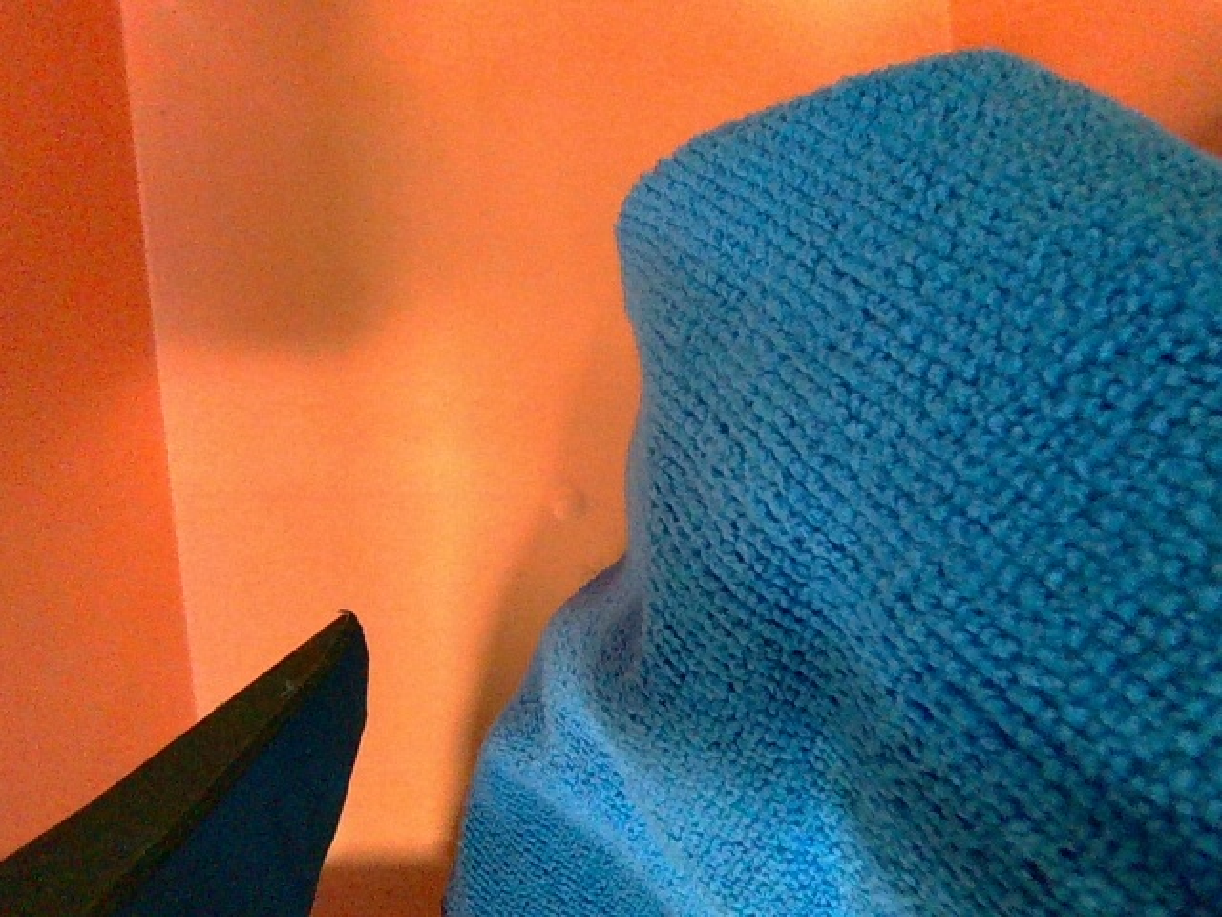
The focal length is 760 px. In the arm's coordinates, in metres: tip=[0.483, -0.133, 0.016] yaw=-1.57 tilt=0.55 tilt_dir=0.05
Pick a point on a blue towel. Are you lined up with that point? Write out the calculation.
Blue towel: at (892, 667)
Spot straight below the gripper: (670, 638)
Gap right in the image ≈ 0.017 m
Gap up in the image ≈ 0.005 m, ignoring height (the point only appears below the landing spot because of the viewpoint)
Image right, in the arm's axes = (cos(yaw), sin(yaw)) = (cos(-1.57), sin(-1.57)) = (0.001, -1.000)
Image up, in the arm's axes = (-sin(yaw), cos(yaw)) = (1.000, 0.001)
Move = gap right * image right + gap up * image up = 0.017 * (0.001, -1.000) + 0.005 * (1.000, 0.001) = (0.005, -0.017) m
Target = tip + move = (0.483, -0.133) + (0.005, -0.017) = (0.488, -0.150) m
Distance to move = sqrt(0.005^2 + (-0.017)^2) = 0.018 m
Lined up (within 0.02 m)? 0.018 < 0.02, so yes
